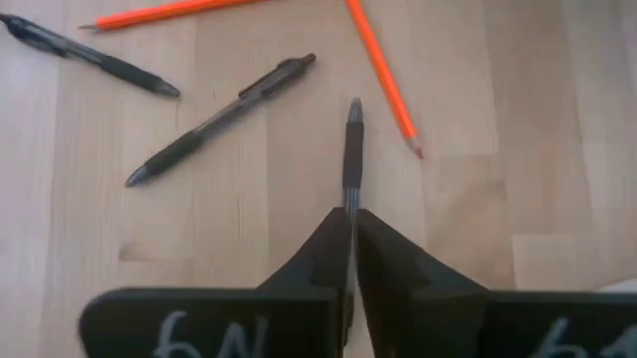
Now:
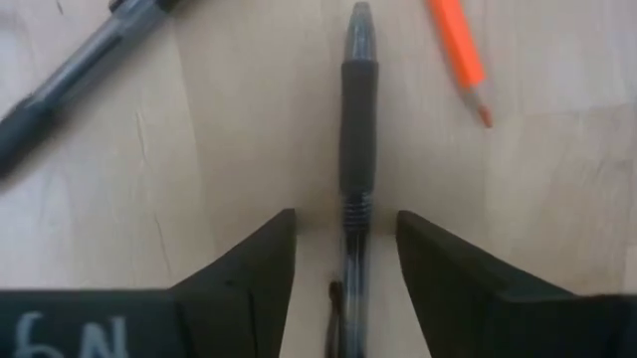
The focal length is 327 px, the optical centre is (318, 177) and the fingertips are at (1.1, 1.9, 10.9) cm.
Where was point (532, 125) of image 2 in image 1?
[446, 160]
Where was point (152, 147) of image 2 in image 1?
[245, 164]
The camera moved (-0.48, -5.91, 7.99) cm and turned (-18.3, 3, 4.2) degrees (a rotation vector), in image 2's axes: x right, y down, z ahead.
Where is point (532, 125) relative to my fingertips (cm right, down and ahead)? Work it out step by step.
Match in image 1: (446, 160)
Lens distortion: small
Without the rotation = (446, 160) rotated by (18.3, -3, -4.2) degrees = (430, 42)
Shift in x = 430 - 532 = -102 px
Pixels from centre = 430 - 318 = 112 px
Depth = (focal length * move right - pixels from centre * move ahead) / shift = (327 * (-0.48) - 112 * 7.99) / (-102) = (-156.96 - 894.88) / (-102) = -1051.84 / (-102) = 10.3 cm
Right of the camera = (x - centre x) * depth / focal length = (532 - 318) * 10.3 / 327 = 6.7 cm
Down from the camera = (y - centre y) * depth / focal length = (125 - 177) * 10.3 / 327 = -1.6 cm
Offset = (right, down, depth) - fingertips = (6.7, -1.6, 10.3) - (1.1, 1.9, 10.9) = (5.6, -3.5, -0.6) cm
Between the fingers? no
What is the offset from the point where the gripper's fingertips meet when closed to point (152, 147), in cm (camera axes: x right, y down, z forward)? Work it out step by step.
Match in image 1: (245, 164)
Lens distortion: small
Without the rotation = (245, 164) rotated by (18.3, -3, -4.2) degrees = (216, 60)
Shift in y = 60 - 147 = -87 px
Pixels from centre = 60 - 177 = -117 px
Depth = (focal length * move down - pixels from centre * move ahead) / shift = (327 * (-5.91) - (-117) * 7.99) / (-87) = (-1932.57 - (-934.83)) / (-87) = -997.74 / (-87) = 11.5 cm
Right of the camera = (x - centre x) * depth / focal length = (152 - 318) * 11.5 / 327 = -5.8 cm
Down from the camera = (y - centre y) * depth / focal length = (147 - 177) * 11.5 / 327 = -1.1 cm
Offset = (right, down, depth) - fingertips = (-5.8, -1.1, 11.5) - (1.1, 1.9, 10.9) = (-6.9, -3.0, 0.6) cm
Between the fingers? no
